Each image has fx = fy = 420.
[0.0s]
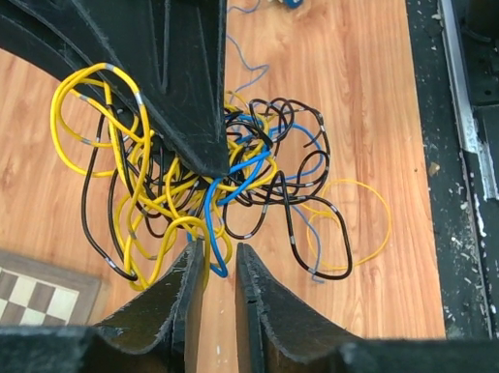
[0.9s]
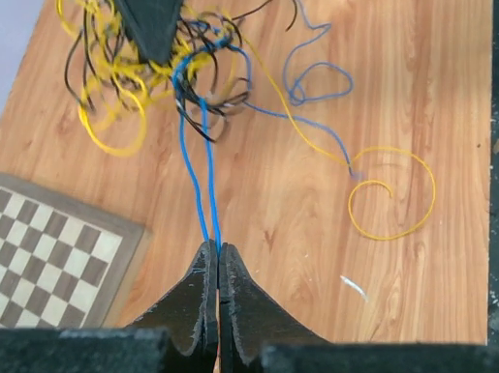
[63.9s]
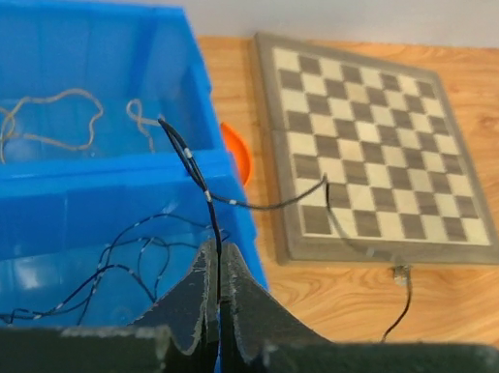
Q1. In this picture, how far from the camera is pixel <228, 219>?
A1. 0.359 metres

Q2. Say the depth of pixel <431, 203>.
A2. 0.496 metres

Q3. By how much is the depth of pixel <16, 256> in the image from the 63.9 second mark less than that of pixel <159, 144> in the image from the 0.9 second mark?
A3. 0.232 metres

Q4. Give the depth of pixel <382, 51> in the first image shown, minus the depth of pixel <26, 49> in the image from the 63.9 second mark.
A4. 0.183 metres

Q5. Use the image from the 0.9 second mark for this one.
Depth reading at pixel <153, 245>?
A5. 0.493 metres

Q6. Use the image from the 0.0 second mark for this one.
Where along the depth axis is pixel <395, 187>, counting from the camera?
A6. 0.442 metres

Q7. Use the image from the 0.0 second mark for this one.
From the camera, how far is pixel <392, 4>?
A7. 0.537 metres

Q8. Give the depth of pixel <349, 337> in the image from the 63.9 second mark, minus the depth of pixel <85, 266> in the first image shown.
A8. -0.090 metres

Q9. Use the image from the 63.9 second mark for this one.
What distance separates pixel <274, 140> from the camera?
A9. 0.447 metres

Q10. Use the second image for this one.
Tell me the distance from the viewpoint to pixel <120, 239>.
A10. 0.482 metres

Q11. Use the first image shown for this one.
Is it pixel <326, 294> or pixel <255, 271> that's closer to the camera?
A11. pixel <255, 271>

